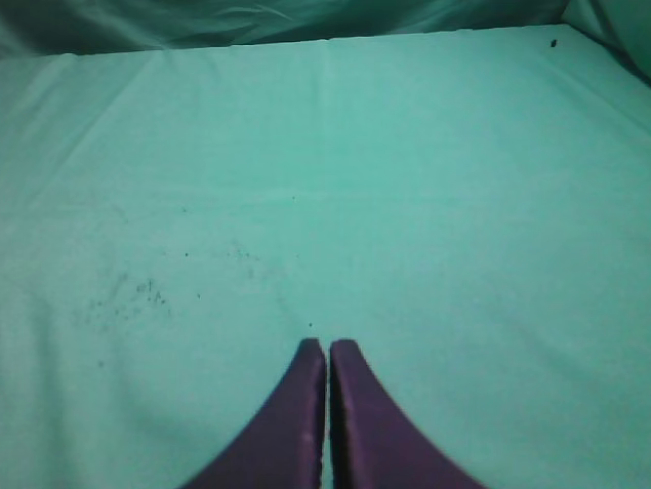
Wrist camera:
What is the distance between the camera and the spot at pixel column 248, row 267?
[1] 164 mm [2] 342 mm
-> [2] 342 mm
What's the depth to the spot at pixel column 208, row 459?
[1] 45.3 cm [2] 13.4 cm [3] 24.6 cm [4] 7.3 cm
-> [3] 24.6 cm
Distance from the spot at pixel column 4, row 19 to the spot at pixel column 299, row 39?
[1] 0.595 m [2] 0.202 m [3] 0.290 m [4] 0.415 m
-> [4] 0.415 m
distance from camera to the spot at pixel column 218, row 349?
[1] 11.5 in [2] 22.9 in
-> [1] 11.5 in
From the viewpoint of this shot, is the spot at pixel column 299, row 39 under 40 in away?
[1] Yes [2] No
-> [1] Yes
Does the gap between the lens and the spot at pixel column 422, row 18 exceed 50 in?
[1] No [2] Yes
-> [1] No
